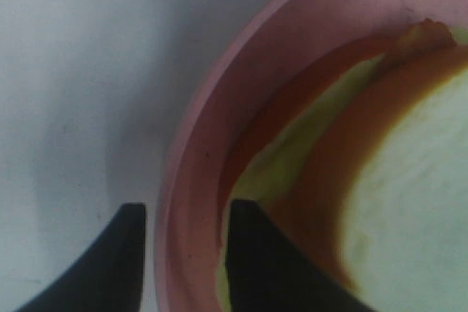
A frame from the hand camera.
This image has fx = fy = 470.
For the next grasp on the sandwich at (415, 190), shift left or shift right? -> right
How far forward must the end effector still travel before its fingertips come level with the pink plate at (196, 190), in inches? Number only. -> 1.6
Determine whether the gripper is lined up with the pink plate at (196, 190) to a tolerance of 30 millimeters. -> yes
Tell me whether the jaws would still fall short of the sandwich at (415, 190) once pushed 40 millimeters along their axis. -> no
